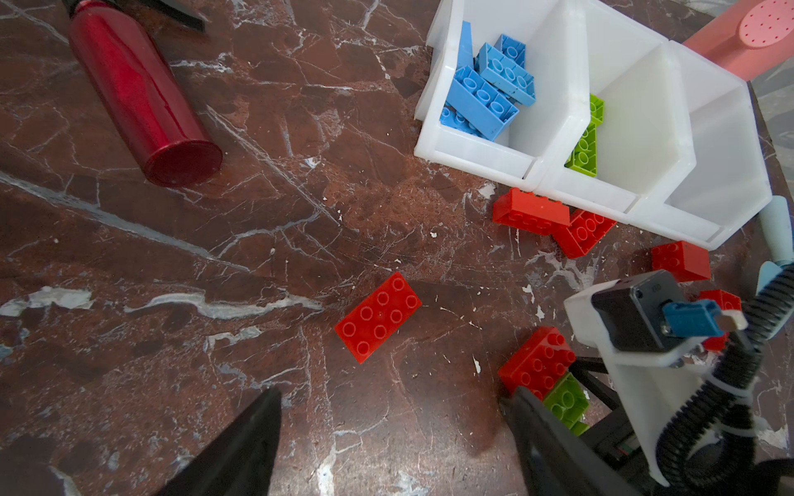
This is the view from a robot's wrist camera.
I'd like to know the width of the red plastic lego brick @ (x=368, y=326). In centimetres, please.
3.1 cm
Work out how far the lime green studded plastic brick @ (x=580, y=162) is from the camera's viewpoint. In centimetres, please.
29.7 cm
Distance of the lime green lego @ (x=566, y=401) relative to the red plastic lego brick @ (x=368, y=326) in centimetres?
19.3 cm
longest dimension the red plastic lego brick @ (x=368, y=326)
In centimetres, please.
6.2 cm
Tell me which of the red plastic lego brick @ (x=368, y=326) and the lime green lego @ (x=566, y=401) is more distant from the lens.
the lime green lego
